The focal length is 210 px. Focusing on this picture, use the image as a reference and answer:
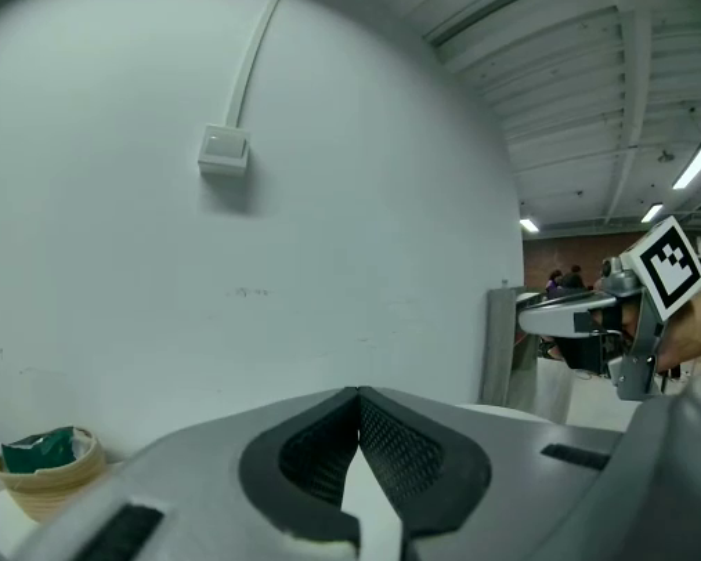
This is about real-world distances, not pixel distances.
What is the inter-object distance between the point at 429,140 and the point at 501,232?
791 millimetres

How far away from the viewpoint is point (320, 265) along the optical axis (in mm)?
468

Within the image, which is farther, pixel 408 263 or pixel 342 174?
pixel 408 263

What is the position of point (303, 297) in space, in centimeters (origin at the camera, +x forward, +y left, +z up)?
(44.5, 10.2, -3.7)

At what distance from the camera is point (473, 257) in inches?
34.70

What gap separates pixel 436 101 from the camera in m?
0.786

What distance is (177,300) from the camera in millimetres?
312

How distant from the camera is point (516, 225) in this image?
4.432 feet

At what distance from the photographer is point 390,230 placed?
588 millimetres

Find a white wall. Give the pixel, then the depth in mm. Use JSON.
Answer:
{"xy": [369, 212], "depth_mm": 548}

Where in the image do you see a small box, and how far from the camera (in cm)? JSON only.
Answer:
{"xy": [224, 151], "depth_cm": 31.4}

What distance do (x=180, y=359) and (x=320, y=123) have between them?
61.6cm

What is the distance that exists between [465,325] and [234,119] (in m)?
1.042

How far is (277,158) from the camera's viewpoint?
0.411m

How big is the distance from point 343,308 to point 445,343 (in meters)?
0.491

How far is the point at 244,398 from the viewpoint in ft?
1.200

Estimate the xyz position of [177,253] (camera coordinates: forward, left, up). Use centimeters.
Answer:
(31.3, 30.9, 5.0)

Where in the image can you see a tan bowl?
[47, 489]

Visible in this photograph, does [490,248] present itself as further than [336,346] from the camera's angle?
Yes

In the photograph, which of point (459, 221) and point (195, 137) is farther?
point (459, 221)
